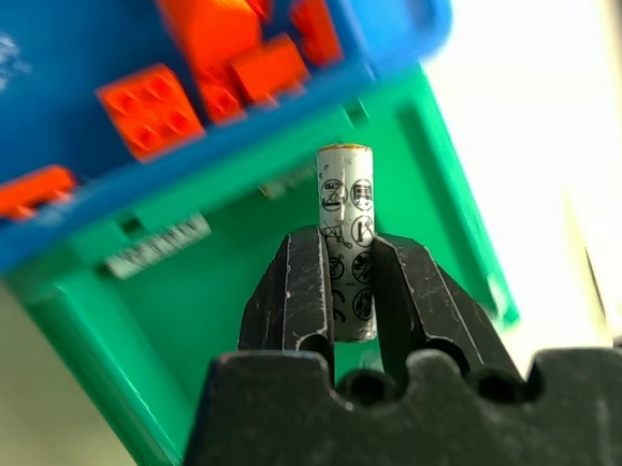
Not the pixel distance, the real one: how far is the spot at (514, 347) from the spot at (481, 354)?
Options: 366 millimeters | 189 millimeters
189 millimeters
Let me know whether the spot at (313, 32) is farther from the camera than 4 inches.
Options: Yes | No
Yes
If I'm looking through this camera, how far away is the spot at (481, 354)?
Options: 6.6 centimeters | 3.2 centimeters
6.6 centimeters
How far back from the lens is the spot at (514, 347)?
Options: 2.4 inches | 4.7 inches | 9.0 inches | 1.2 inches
9.0 inches
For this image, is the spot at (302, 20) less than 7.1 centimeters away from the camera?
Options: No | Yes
No
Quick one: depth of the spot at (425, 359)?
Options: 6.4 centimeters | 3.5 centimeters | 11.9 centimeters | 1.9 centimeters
6.4 centimeters
